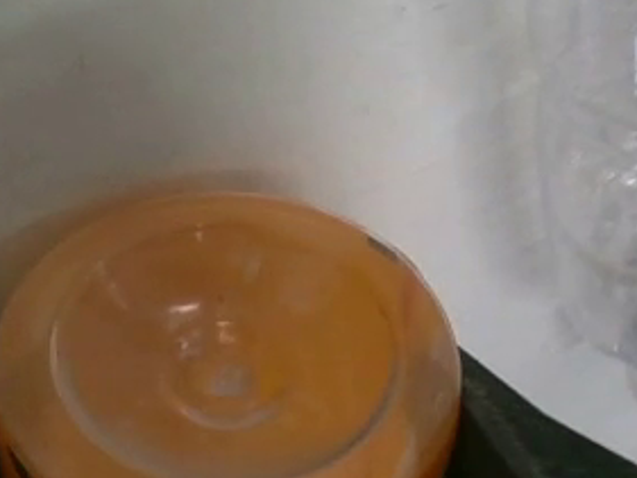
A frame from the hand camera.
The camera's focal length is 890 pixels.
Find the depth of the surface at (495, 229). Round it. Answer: 8 inches
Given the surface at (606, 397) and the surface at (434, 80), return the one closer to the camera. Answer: the surface at (434, 80)
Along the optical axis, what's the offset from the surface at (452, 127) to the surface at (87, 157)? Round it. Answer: -2 inches
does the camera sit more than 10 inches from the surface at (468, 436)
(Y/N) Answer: N
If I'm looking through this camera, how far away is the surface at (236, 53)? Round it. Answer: 5 inches
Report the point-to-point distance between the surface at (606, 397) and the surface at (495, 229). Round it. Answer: 5 inches
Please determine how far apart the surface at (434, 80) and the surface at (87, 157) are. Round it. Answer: 3 inches
